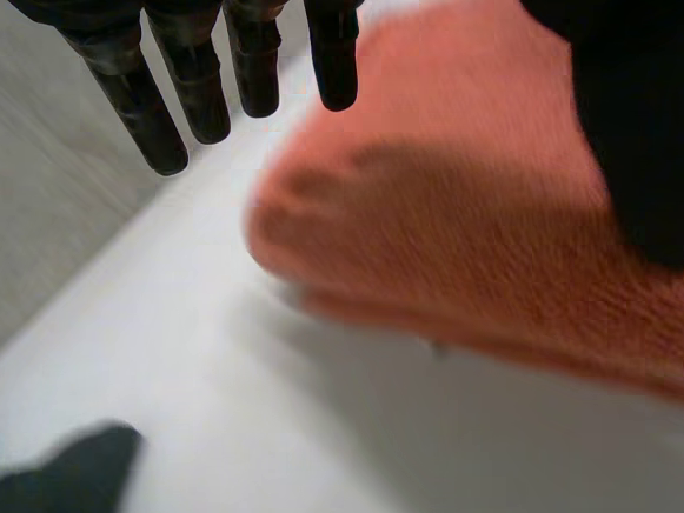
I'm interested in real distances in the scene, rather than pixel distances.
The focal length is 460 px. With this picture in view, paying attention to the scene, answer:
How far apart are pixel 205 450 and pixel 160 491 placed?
0.025 meters

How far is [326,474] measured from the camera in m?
0.171

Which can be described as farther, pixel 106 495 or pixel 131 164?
pixel 131 164

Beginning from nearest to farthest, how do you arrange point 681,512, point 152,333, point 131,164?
point 681,512
point 152,333
point 131,164

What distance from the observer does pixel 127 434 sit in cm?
23.7

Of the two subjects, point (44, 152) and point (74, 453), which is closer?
point (74, 453)

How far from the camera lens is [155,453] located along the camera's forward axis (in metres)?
0.216

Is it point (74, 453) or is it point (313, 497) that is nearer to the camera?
point (313, 497)

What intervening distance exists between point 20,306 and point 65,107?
243 mm

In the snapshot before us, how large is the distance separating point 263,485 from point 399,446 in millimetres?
54

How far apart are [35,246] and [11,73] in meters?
0.194

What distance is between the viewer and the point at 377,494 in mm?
159

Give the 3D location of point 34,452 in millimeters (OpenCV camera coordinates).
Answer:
(-196, 125, 291)

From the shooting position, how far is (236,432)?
0.658 ft

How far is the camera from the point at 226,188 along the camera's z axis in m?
0.442

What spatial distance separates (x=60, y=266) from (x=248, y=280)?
0.403 meters

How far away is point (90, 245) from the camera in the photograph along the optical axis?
584mm

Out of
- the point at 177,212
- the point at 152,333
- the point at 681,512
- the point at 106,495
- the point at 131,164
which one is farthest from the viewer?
the point at 131,164

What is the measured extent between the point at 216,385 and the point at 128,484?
0.058 meters

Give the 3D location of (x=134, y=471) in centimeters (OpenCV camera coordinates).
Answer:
(-9.8, 10.1, 21.5)

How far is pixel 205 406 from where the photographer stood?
221 millimetres

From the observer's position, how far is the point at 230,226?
0.367 m

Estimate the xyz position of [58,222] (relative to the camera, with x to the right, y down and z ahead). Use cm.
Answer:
(-34.4, -4.1, 56.0)
